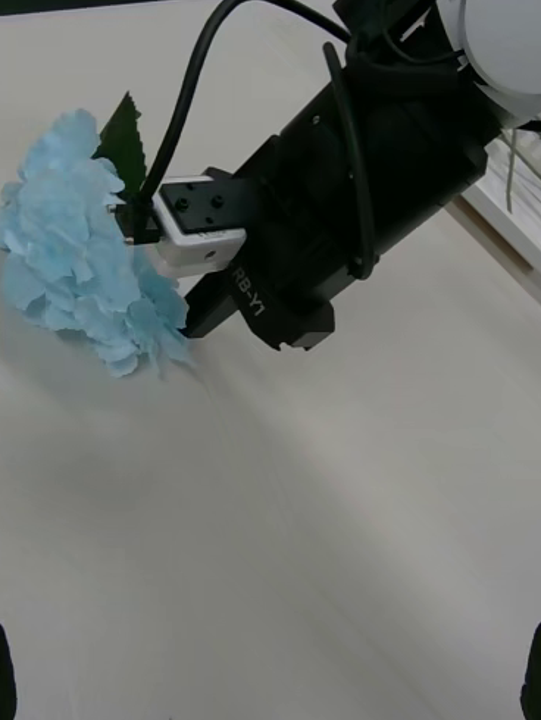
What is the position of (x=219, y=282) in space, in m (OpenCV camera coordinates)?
(-0.030, -0.046, 0.345)

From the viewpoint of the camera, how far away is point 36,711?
0.265 m

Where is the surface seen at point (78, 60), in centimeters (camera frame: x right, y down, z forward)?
(-17.0, -26.6, 50.6)

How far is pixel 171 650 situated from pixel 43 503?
0.342 ft

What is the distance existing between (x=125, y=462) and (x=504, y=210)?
0.534 metres

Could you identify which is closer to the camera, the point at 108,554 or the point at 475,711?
the point at 108,554

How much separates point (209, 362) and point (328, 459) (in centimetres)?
11.0

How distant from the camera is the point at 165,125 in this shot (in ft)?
1.698

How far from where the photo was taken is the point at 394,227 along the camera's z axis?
0.940ft

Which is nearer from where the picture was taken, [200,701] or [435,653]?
[200,701]

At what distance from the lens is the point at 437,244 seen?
63.3cm

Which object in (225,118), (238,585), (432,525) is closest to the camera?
(238,585)

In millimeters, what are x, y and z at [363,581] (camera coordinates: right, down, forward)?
(62, 146, 380)

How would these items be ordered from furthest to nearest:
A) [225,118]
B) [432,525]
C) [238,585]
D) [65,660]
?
[225,118] → [432,525] → [238,585] → [65,660]

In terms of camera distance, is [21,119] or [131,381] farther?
[21,119]

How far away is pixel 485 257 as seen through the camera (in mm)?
668

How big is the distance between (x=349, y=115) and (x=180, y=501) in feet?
0.768

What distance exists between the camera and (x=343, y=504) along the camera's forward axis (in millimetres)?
403

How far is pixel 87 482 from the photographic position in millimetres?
329

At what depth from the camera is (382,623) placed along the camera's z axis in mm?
371

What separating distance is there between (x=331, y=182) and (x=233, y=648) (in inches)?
10.08

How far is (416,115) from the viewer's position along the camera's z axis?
257mm

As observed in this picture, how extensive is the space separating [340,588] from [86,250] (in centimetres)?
26.3
